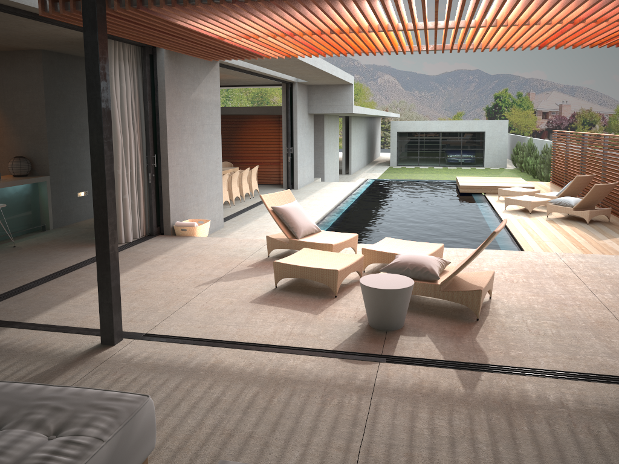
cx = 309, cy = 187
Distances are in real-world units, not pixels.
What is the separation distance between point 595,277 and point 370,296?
3.16 m

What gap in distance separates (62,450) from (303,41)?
5.58m

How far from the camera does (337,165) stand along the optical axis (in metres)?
23.2

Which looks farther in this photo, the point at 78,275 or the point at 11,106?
the point at 11,106

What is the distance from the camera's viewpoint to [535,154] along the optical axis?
24935mm

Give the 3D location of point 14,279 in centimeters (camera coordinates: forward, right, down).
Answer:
(609, -337, 105)

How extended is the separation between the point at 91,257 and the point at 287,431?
4.87 m

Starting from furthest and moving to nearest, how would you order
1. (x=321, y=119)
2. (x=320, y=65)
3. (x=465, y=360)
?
(x=321, y=119) > (x=320, y=65) > (x=465, y=360)

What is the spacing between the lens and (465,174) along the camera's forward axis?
1082 inches

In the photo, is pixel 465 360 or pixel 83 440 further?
pixel 465 360

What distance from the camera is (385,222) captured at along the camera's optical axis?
1110cm

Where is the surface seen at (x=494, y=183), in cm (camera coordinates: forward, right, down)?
(1556, 538, -9)

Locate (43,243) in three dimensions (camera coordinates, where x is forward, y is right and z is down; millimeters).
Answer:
(7883, -3921, 836)

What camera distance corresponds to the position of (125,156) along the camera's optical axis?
25.9 feet

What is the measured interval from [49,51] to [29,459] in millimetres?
8066

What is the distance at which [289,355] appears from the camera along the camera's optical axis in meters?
4.06

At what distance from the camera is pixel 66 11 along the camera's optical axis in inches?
194

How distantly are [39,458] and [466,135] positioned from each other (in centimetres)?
3169

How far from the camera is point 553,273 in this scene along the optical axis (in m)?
6.23

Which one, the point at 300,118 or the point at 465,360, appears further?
the point at 300,118

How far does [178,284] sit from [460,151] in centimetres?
2826

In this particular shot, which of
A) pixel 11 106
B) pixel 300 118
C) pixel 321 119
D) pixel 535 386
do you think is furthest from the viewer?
pixel 321 119

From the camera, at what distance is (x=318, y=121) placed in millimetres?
20345
